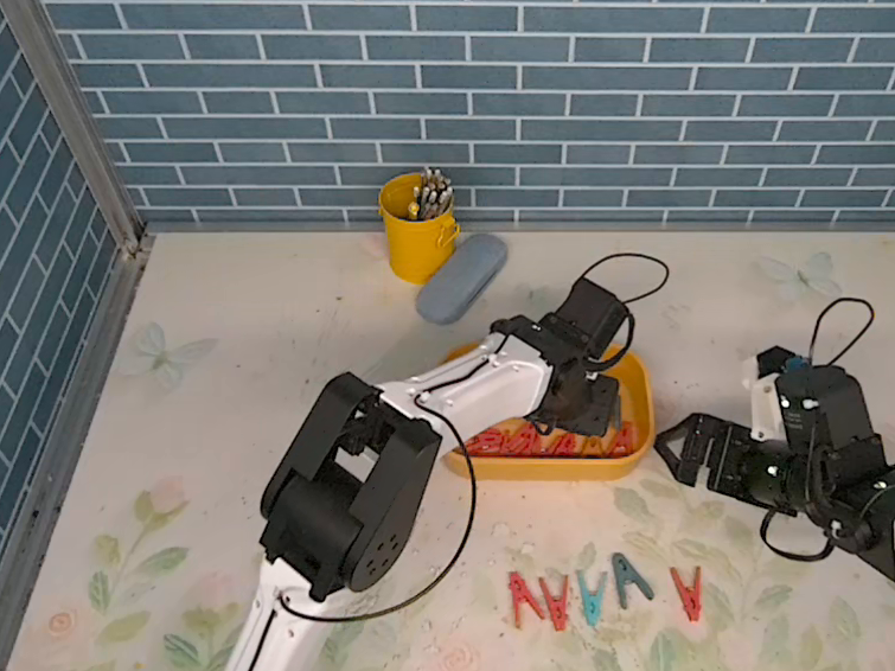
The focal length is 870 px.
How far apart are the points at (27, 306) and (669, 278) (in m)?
0.741
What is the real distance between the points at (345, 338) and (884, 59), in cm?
75.2
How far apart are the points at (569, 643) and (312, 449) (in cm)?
40.3
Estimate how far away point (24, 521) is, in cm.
100.0
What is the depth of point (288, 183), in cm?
120.9
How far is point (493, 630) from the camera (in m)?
0.879
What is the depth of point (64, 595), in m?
0.904
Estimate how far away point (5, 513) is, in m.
0.979
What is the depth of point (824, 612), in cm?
89.1
